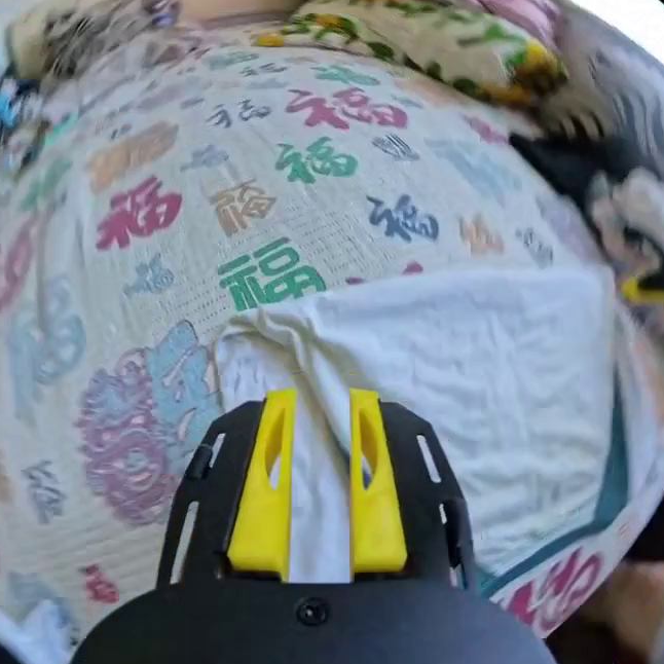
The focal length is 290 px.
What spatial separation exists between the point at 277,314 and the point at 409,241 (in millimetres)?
191

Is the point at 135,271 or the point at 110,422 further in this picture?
the point at 135,271

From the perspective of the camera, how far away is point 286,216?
0.355 m

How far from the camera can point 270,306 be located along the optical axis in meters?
0.298

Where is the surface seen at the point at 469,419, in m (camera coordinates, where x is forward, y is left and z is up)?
(0.263, -0.140, -0.084)

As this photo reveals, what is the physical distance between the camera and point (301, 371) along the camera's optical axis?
0.912ft

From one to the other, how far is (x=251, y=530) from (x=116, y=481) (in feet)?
0.911

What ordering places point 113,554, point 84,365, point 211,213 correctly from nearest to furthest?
point 113,554 < point 84,365 < point 211,213

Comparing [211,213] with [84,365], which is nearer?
[84,365]

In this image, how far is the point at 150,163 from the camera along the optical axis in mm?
408

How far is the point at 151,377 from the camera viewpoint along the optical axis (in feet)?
0.871

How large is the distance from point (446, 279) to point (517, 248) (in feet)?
0.552

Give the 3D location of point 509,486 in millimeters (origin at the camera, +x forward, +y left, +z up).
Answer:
(239, -189, -152)

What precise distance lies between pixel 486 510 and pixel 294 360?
0.249 m

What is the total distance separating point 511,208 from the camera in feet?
1.401

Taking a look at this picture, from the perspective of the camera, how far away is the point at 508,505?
9.10 inches

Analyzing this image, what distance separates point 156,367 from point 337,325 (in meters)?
0.196

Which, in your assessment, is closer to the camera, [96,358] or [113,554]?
[113,554]

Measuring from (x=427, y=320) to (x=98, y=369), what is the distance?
1.229 ft

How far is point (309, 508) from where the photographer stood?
8.88 inches

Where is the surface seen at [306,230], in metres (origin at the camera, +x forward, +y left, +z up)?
(0.346, 0.030, 0.125)

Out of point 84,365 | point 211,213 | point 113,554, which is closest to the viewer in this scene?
point 113,554

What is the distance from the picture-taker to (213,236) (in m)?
0.341
